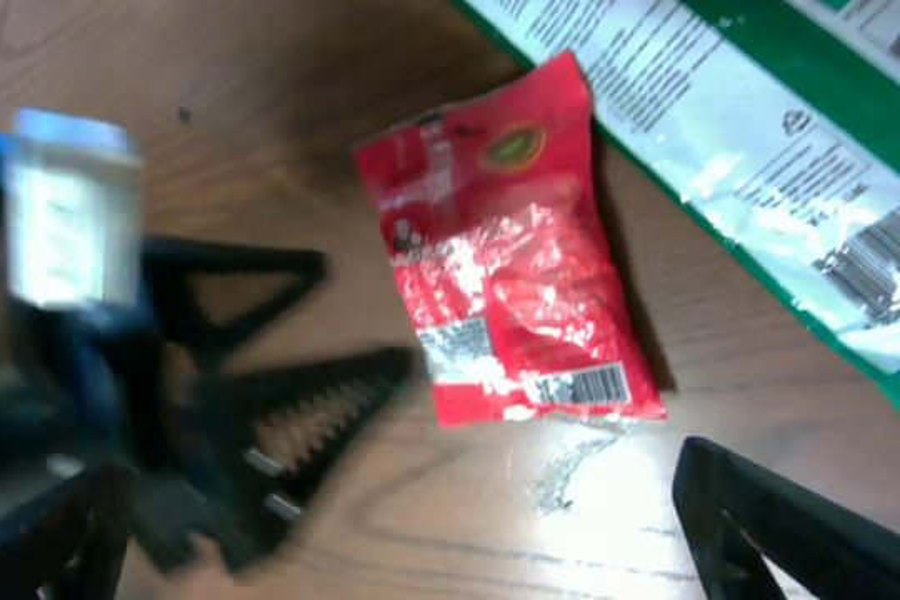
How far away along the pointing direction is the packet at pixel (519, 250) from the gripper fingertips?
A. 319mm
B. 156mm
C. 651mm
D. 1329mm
B. 156mm
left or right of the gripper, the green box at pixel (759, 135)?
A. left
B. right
B. right
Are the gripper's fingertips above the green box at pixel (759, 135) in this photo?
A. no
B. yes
A. no
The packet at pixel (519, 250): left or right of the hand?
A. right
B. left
A. right
